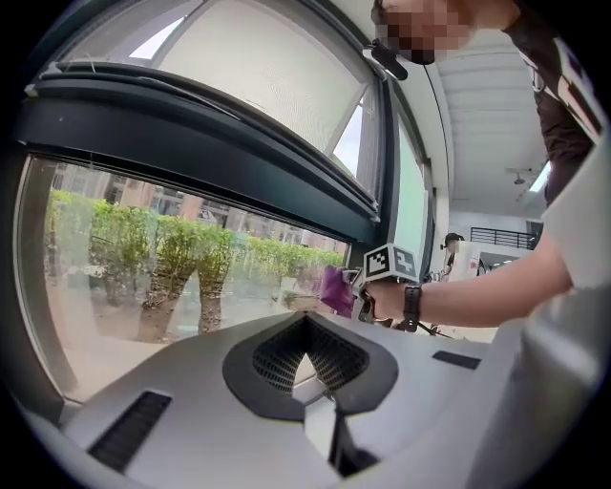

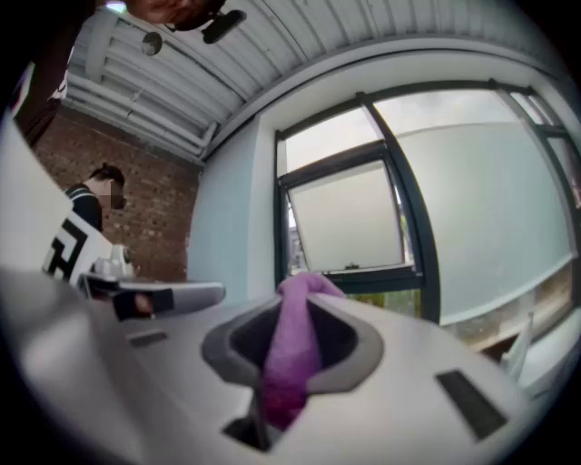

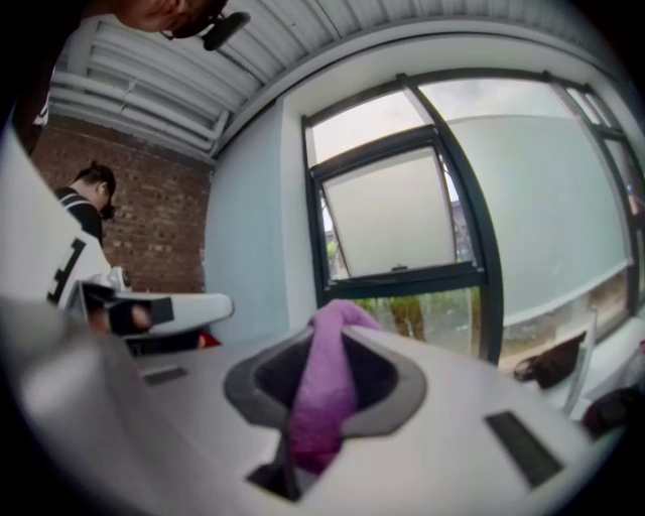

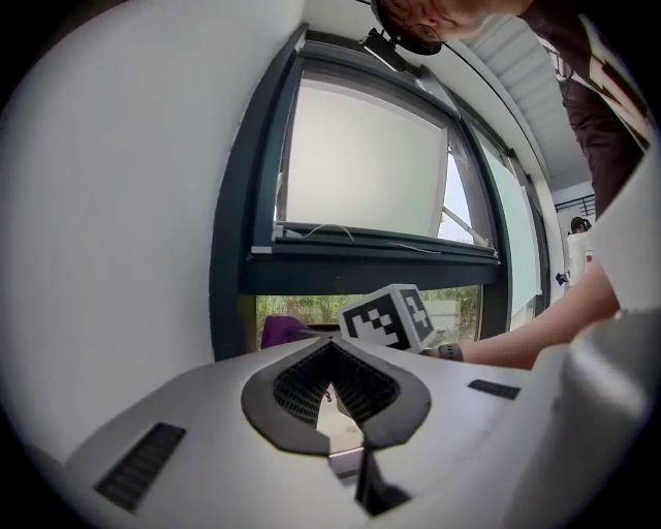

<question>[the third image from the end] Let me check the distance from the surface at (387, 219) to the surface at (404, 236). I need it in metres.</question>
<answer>0.174</answer>
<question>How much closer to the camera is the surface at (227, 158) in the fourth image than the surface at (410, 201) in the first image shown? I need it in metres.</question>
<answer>0.806</answer>
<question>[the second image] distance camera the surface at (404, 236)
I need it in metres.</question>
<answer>0.798</answer>
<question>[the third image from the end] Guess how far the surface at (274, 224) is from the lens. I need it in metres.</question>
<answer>1.005</answer>
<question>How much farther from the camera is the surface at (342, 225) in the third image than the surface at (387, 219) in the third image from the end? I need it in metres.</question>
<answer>0.251</answer>
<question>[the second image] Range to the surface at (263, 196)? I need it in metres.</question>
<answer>0.962</answer>
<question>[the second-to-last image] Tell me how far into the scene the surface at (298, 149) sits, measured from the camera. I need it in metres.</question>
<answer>0.958</answer>
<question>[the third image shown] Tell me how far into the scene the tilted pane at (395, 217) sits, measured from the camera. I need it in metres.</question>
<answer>0.924</answer>
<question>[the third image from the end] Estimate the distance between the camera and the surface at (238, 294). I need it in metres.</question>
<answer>0.733</answer>
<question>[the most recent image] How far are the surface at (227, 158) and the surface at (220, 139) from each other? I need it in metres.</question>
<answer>0.038</answer>
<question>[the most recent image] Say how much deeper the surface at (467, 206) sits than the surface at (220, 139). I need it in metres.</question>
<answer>0.408</answer>
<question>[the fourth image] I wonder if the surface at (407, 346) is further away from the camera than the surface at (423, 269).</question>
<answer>No.</answer>
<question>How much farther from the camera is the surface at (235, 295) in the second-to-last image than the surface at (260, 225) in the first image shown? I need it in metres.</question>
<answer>0.594</answer>
